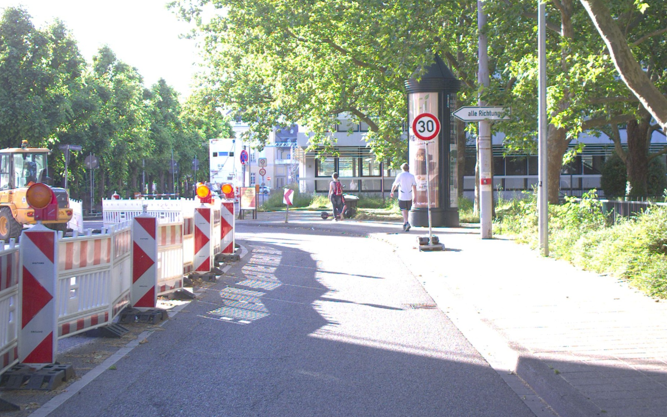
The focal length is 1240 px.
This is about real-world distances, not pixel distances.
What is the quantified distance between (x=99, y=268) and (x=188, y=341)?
1175mm

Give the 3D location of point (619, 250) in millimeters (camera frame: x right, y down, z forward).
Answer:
(4216, 612, 18332)

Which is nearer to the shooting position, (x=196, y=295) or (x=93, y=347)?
(x=93, y=347)

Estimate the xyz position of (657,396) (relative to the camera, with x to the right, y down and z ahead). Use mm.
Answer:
(2213, 1279, 8519)

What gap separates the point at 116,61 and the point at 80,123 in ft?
44.4

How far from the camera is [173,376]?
10169 mm

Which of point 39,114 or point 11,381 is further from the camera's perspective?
point 39,114

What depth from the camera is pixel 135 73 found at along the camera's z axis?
77599 millimetres

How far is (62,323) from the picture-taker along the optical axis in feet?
31.3

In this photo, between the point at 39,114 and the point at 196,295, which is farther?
the point at 39,114

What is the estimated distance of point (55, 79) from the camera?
55795mm

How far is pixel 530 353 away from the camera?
10829mm

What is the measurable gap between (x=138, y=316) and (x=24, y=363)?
4.16 meters

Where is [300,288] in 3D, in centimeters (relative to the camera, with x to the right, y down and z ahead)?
(-51, 120, 1887)

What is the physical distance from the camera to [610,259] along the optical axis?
18.8 m

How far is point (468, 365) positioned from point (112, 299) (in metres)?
3.75

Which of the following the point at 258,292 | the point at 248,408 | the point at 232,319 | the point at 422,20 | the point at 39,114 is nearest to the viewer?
the point at 248,408

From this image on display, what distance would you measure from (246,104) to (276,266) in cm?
3994

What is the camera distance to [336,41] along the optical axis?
127 feet

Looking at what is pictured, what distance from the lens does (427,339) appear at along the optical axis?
42.2 feet

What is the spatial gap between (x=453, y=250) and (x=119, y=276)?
1382 centimetres

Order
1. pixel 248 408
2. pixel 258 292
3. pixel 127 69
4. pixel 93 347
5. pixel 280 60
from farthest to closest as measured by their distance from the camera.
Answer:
1. pixel 127 69
2. pixel 280 60
3. pixel 258 292
4. pixel 93 347
5. pixel 248 408

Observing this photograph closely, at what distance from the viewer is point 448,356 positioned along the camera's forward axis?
11579 millimetres
